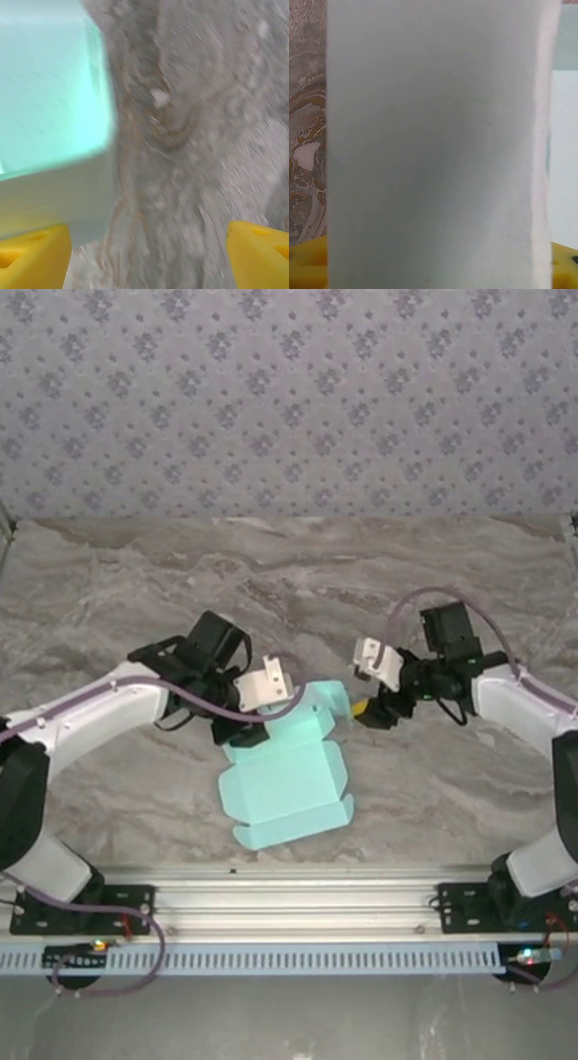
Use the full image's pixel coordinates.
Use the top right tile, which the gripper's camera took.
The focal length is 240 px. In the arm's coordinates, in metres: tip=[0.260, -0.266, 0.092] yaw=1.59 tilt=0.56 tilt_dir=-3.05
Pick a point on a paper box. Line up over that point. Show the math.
Paper box: at (435, 144)
Where the gripper would land: (434, 206)
Error right in the picture ≈ 0.005 m
Error up in the picture ≈ 0.029 m
Picture right, in the arm's axes = (cos(yaw), sin(yaw)) = (cos(1.59), sin(1.59)) = (-0.019, 1.000)
Picture up, in the arm's axes = (-sin(yaw), cos(yaw)) = (-1.000, -0.019)
Move = error right · picture right + error up · picture up = 0.005 · (-0.019, 1.000) + 0.029 · (-1.000, -0.019) = (-0.029, 0.004) m
Target = tip + move = (0.260, -0.266) + (-0.029, 0.004) = (0.231, -0.262) m
Length of the move = √((-0.029)² + 0.004²) = 0.029 m
Already lined up (within 0.02 m)? 0.029 ≥ 0.02, so no
